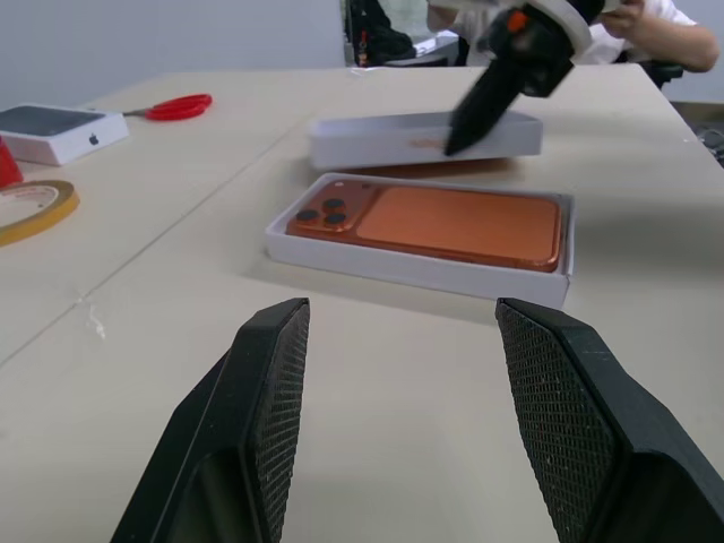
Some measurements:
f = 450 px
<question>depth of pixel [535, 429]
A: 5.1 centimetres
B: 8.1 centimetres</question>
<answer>B</answer>
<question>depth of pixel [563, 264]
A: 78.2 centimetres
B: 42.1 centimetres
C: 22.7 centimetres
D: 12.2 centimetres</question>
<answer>C</answer>
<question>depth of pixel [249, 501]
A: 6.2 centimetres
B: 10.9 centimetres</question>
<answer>A</answer>
